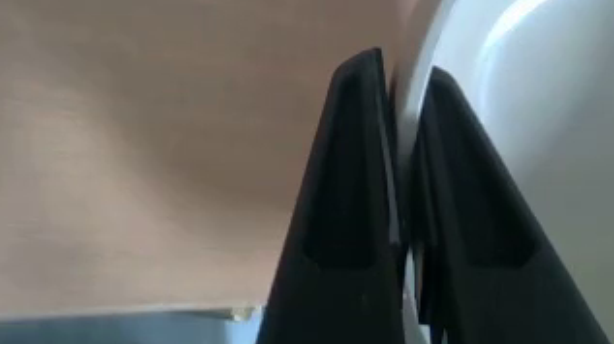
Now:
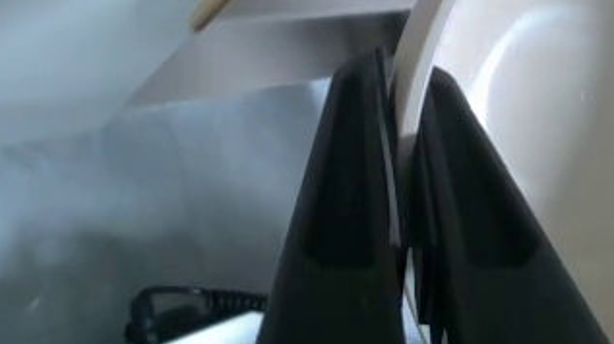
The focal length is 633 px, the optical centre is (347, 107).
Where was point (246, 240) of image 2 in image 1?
out of view
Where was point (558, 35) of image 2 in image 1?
moved
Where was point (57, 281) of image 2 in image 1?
out of view
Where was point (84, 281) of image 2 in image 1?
out of view
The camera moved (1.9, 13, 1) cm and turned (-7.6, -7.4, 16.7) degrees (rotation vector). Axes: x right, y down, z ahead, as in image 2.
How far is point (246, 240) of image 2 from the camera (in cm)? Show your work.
In image 1: out of view, so can't triangulate
Estimated depth ≈ 91.8 cm
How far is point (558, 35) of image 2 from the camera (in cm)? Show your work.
In image 1: it moved, so can't triangulate
Estimated depth ≈ 15.0 cm
